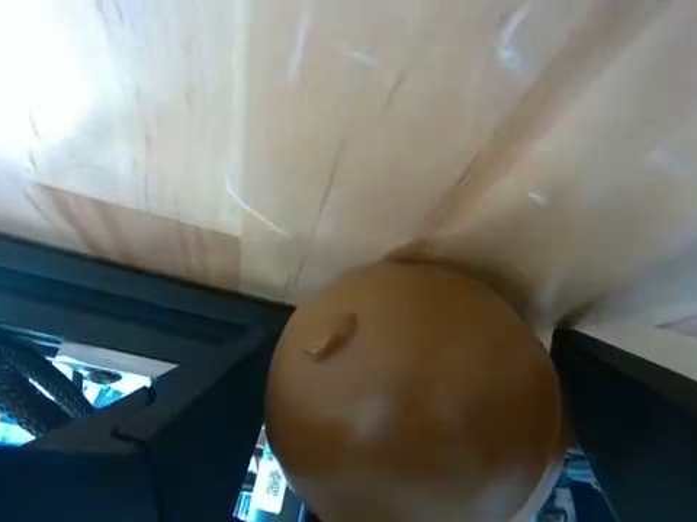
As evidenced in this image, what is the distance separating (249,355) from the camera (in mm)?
91

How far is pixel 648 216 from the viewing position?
6.4cm

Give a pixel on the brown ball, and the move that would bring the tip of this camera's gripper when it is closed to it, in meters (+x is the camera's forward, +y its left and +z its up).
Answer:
(411,393), offset (-0.036, 0.005, -0.001)

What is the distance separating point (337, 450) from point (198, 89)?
0.189 ft

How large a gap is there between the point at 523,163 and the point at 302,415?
5.4 centimetres

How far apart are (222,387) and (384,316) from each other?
0.097 feet

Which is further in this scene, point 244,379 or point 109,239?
point 109,239

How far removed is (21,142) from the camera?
79 millimetres

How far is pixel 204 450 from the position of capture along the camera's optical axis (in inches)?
2.90

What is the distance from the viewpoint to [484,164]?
0.061 metres

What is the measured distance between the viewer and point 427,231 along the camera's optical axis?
7.9 cm

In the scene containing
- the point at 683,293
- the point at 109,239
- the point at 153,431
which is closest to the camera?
the point at 153,431

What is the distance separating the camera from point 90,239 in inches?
4.44

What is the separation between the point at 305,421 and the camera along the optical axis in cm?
8.0

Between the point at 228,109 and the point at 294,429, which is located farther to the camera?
the point at 294,429

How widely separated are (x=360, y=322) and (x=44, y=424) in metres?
0.083

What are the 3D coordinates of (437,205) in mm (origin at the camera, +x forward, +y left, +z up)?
(72, -14, 9)

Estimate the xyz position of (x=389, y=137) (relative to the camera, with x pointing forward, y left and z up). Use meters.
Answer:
(0.060, -0.005, 0.016)
